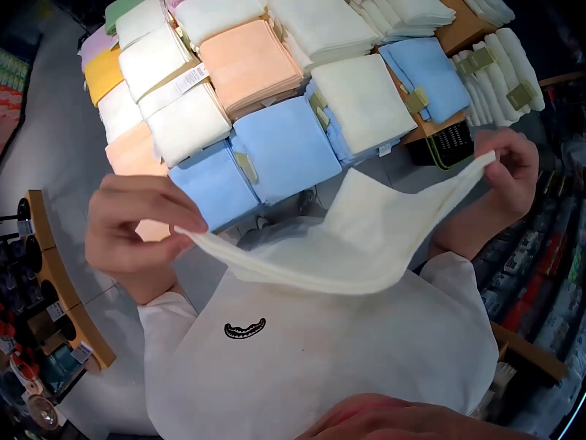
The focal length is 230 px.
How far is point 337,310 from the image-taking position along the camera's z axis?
27.2 cm

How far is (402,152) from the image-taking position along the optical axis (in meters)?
1.721

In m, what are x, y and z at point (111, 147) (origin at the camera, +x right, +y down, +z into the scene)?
(-0.494, -0.207, 0.446)

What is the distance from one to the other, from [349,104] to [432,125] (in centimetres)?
19.6

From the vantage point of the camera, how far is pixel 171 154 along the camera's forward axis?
1.377 feet

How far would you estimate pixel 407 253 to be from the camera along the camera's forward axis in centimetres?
14.5

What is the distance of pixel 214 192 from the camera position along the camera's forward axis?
49.9cm

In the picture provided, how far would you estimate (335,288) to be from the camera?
146 millimetres

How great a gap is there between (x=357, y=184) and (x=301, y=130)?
0.497 ft

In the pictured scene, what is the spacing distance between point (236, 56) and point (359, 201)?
380 mm

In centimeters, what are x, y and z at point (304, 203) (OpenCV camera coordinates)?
(7.5, -10.6, 142.1)

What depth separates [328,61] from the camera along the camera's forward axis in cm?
34.5

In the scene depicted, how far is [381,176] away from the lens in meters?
1.786

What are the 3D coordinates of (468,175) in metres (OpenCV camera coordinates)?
(0.142, -0.038, 0.139)

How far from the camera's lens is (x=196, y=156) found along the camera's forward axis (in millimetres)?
479
